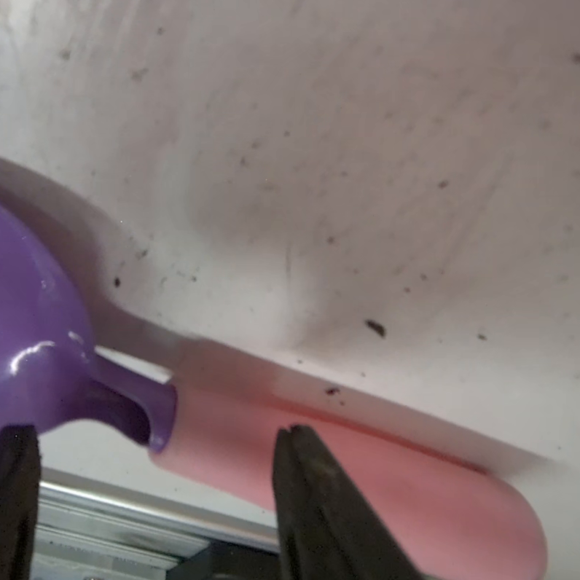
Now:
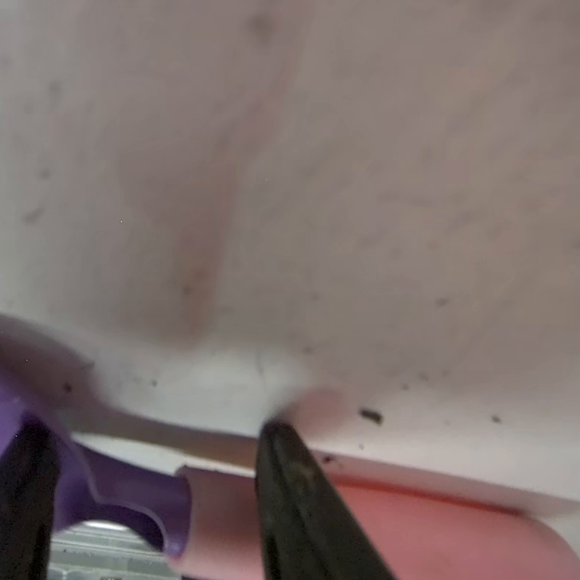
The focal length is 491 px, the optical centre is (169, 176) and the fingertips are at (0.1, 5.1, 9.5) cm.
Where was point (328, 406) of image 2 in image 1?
[339, 316]
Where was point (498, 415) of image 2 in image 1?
[483, 332]
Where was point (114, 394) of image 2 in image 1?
[156, 293]
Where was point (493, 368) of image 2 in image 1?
[481, 270]
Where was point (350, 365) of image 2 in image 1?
[364, 261]
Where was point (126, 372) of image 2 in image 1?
[172, 264]
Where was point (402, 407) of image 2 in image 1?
[403, 318]
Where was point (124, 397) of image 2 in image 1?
[164, 297]
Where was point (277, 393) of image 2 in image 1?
[298, 295]
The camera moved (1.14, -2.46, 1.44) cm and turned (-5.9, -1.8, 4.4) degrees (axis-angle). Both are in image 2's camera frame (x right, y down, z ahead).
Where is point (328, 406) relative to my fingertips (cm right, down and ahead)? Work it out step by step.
Same point in image 1: (339, 316)
Lens distortion: small
Without the rotation = (339, 316) rotated by (5.9, 1.8, -4.4) degrees = (361, 250)
Shift in y = 250 - 406 = -156 px
Pixels from centre = 250 - 176 = 74 px
Depth = (focal length × move down - pixels from centre × move ahead) / shift = (491 × (-2.46) - 74 × 1.44) / (-156) = (-1207.86 - 106.56) / (-156) = -1314.42 / (-156) = 8.4 cm
Right of the camera ≈ 2.8 cm
Down from the camera ≈ 3.7 cm
Offset = (right, down, depth) - fingertips = (2.8, 3.7, 8.4) - (0.1, 5.1, 9.5) = (2.7, -1.4, -1.1) cm
Between the fingers? maybe
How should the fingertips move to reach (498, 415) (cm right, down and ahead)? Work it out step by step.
Same point in image 1: (483, 332)
Lens distortion: small
Without the rotation = (483, 332) rotated by (5.9, 1.8, -4.4) degrees = (506, 256)
Shift in y = 256 - 415 = -159 px
Pixels from centre = 256 - 176 = 80 px
Depth = (focal length × move down - pixels from centre × move ahead) / shift = (491 × (-2.46) - 80 × 1.44) / (-159) = (-1207.86 - 115.2) / (-159) = -1323.06 / (-159) = 8.3 cm
Right of the camera ≈ 5.6 cm
Down from the camera ≈ 3.8 cm
Offset = (right, down, depth) - fingertips = (5.6, 3.8, 8.3) - (0.1, 5.1, 9.5) = (5.5, -1.3, -1.2) cm
Between the fingers? no
